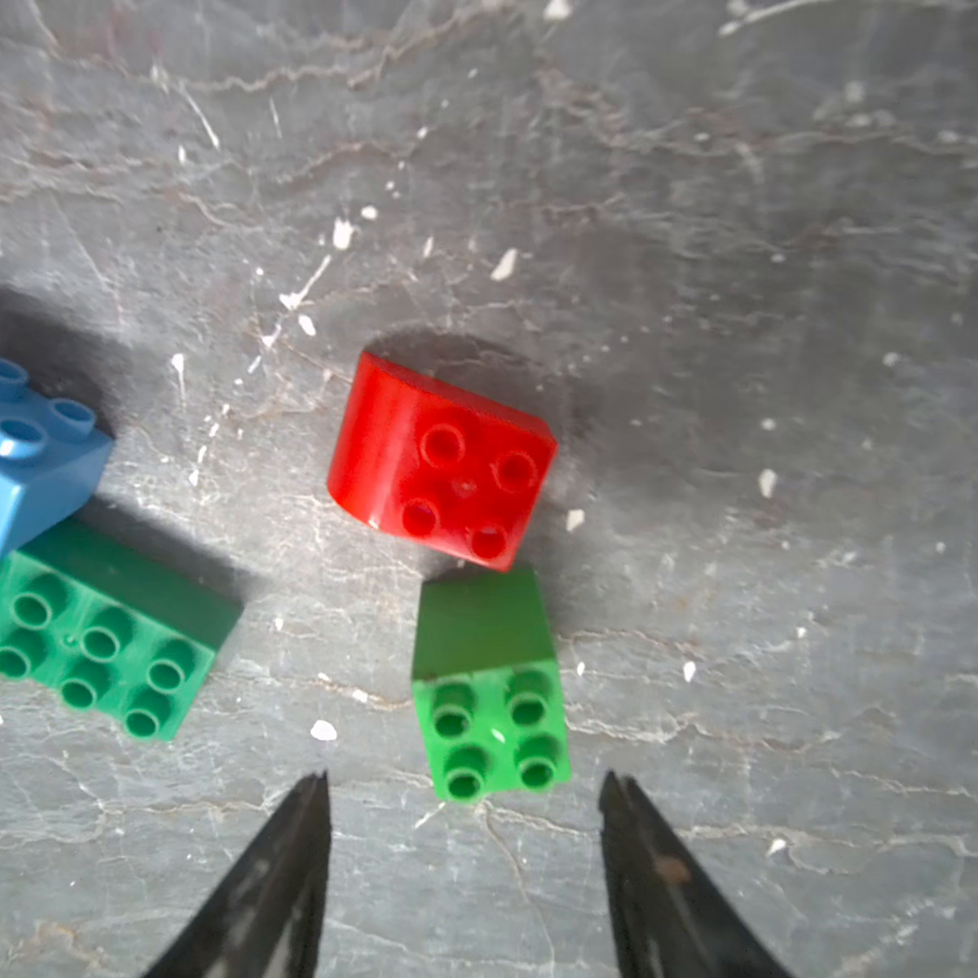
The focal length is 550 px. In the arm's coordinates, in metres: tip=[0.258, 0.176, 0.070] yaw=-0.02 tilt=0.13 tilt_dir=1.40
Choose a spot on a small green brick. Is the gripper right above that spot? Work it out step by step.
Small green brick: at (490, 702)
Going straight down, the gripper lands at: (476, 710)
Error right in the image ≈ 0.003 m
Error up in the image ≈ 0.000 m
Image right, in the arm's axes = (cos(yaw), sin(yaw)) = (cos(-0.02), sin(-0.02)) = (1.000, -0.020)
Image up, in the arm's axes = (-sin(yaw), cos(yaw)) = (0.020, 1.000)
Move = error right * image right + error up * image up = 0.003 * (1.000, -0.020) + 0.000 * (0.020, 1.000) = (0.003, 0.000) m
Target = tip + move = (0.258, 0.176) + (0.003, 0.000) = (0.261, 0.176) m
Distance to move = sqrt(0.003^2 + 0.000^2) = 0.003 m
Lined up (within 0.02 m)? 0.003 < 0.02, so yes
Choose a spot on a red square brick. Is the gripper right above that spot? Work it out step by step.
Red square brick: at (444, 462)
Going straight down, the gripper lands at: (476, 710)
Error right in the image ≈ -0.006 m
Error up in the image ≈ 0.047 m
Image right, in the arm's axes = (cos(yaw), sin(yaw)) = (cos(-0.02), sin(-0.02)) = (1.000, -0.020)
Image up, in the arm's axes = (-sin(yaw), cos(yaw)) = (0.020, 1.000)
Move = error right * image right + error up * image up = -0.006 * (1.000, -0.020) + 0.047 * (0.020, 1.000) = (-0.005, 0.047) m
Target = tip + move = (0.258, 0.176) + (-0.005, 0.047) = (0.253, 0.223) m
Distance to move = sqrt((-0.005)^2 + 0.047^2) = 0.047 m
Lined up (within 0.02 m)? 0.047 >= 0.02, so no
